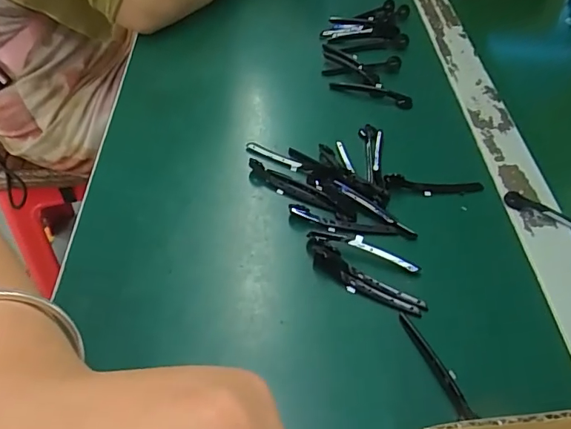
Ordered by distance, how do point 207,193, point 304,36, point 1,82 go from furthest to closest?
1. point 1,82
2. point 304,36
3. point 207,193

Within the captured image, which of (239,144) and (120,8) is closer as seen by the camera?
(239,144)

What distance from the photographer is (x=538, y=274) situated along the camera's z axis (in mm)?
329

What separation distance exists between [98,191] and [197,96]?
135 mm

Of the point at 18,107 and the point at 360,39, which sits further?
the point at 18,107

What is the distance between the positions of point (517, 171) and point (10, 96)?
0.625 metres

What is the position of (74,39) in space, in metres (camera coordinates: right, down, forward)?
(-0.290, -0.240, 0.643)

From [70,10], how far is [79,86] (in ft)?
0.462

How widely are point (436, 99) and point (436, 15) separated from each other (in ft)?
0.497

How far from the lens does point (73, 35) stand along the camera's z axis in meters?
0.639

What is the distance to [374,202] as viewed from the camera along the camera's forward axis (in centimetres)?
32.5

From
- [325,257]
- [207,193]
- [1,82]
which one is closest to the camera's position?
[325,257]

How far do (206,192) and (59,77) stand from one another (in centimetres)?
43.8

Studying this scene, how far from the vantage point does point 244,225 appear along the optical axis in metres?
0.318

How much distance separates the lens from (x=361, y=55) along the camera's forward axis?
1.477ft

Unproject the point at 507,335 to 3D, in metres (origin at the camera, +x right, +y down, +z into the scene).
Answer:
(0.162, 0.089, 0.341)

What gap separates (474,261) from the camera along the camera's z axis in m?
0.336

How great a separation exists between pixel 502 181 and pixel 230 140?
21.2cm

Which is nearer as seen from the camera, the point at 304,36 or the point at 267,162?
the point at 267,162

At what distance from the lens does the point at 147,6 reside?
436mm

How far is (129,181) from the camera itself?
34.3cm

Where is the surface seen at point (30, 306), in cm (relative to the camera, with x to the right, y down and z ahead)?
(-9.4, 3.4, 17.2)

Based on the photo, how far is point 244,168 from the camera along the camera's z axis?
13.92 inches
